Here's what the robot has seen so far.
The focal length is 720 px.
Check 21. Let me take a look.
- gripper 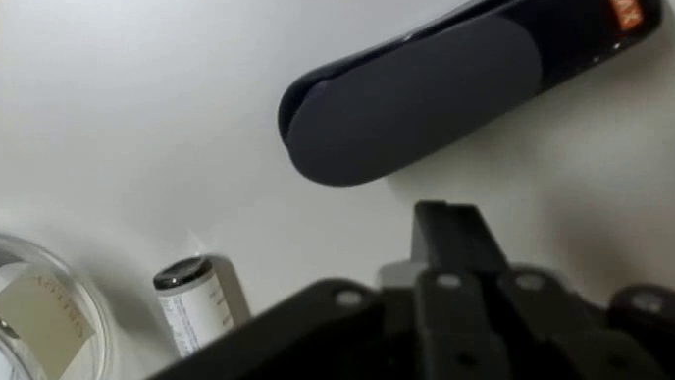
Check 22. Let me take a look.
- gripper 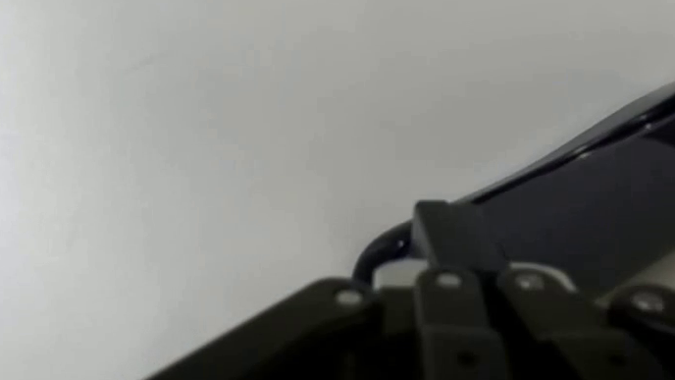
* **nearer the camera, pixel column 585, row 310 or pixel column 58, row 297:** Pixel column 585, row 310
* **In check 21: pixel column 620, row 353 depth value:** 0.10 m
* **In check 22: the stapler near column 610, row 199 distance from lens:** 0.18 m
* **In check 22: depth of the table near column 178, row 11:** 0.21 m
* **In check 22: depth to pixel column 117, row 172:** 0.20 m
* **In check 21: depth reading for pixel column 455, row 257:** 0.14 m
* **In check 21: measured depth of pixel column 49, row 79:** 0.28 m
